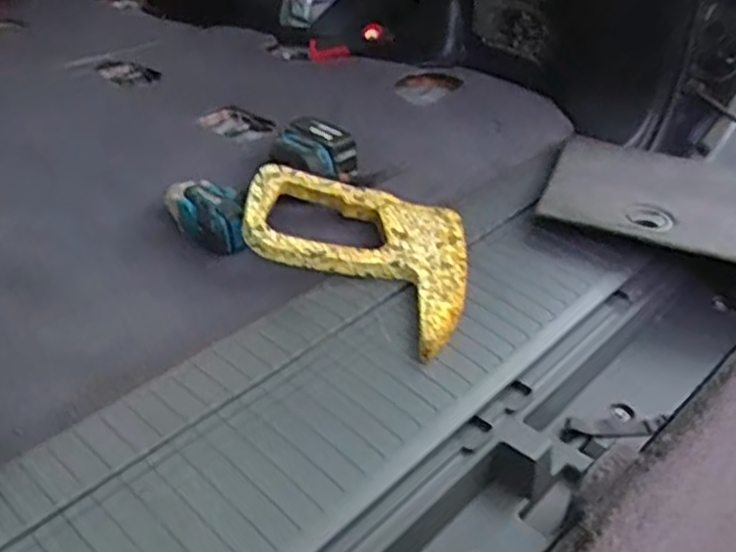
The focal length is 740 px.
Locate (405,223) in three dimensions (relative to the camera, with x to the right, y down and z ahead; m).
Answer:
(0.045, -0.062, 0.881)

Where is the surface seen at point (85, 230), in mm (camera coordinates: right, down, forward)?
(-343, -55, 902)

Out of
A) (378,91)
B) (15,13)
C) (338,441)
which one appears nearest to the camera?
(338,441)

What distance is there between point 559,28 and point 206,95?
610mm

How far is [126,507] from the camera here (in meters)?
0.603

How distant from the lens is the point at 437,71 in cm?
129.6

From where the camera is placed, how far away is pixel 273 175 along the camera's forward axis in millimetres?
890

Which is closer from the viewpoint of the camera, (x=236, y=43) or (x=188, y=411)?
(x=188, y=411)

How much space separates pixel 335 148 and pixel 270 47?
21.94 inches

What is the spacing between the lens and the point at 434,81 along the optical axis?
50.92 inches

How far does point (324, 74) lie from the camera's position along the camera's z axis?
1.300m

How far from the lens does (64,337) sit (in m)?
0.758

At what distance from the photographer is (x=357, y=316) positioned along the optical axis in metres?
0.735

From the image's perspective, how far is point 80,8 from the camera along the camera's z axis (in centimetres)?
178.0

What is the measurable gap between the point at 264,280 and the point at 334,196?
158 mm

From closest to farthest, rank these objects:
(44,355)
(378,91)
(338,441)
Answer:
(338,441)
(44,355)
(378,91)

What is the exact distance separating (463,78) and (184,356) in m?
0.770

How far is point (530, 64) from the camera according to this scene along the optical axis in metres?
1.296

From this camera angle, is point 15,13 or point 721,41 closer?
point 721,41

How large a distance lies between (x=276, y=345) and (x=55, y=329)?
23.8 cm

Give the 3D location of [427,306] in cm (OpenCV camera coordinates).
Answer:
(6.2, 3.1, 77.1)

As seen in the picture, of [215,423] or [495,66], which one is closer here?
[215,423]

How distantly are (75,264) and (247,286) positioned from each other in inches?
8.41
